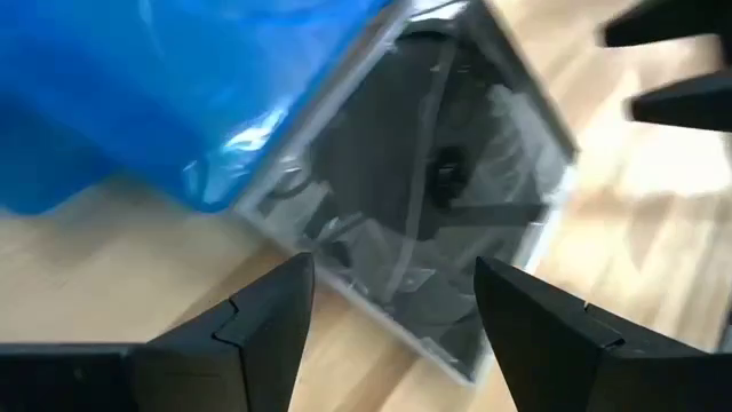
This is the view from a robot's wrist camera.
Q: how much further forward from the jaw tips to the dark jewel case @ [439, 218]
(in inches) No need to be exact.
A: 2 in
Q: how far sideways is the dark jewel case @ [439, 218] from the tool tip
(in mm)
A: right 20 mm
